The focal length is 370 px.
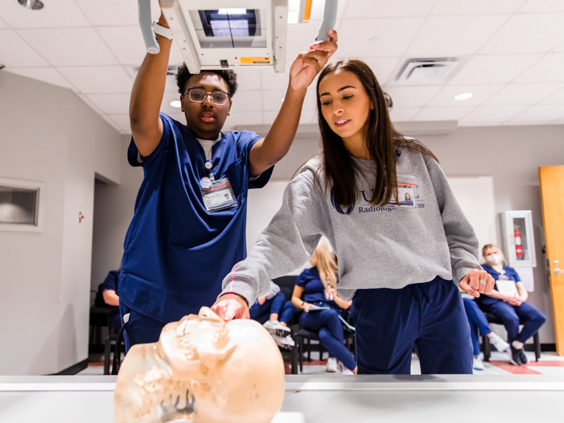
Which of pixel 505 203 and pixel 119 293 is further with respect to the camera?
pixel 505 203

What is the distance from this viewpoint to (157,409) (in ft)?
1.70

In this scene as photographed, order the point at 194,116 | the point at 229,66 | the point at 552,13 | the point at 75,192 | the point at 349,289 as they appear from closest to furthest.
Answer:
the point at 229,66
the point at 349,289
the point at 194,116
the point at 552,13
the point at 75,192

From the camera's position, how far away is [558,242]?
15.5ft

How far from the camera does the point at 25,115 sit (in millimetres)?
3594

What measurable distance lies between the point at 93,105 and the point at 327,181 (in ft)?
13.8

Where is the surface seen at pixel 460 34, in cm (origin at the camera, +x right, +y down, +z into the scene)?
(151, -150, 316)

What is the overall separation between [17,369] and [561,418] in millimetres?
4050

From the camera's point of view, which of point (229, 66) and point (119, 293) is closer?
point (229, 66)

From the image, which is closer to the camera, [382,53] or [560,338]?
[382,53]

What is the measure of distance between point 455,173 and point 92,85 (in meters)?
4.73

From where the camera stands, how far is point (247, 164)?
1265 millimetres

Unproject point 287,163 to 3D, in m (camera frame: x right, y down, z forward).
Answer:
(0.08, -0.69, 5.39)

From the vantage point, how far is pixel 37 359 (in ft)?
11.3

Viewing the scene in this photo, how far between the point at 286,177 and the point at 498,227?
3.03 meters

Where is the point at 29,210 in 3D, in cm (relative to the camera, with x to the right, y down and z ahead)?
(-240, -1, 354)

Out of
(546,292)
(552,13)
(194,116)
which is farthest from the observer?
(546,292)

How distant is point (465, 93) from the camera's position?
4.28 meters

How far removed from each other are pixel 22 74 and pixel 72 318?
8.08ft

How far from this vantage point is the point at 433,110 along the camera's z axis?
4758mm

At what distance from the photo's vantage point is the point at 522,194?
5.20 meters

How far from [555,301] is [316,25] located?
4.43 meters

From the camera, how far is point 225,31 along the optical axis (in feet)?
2.41
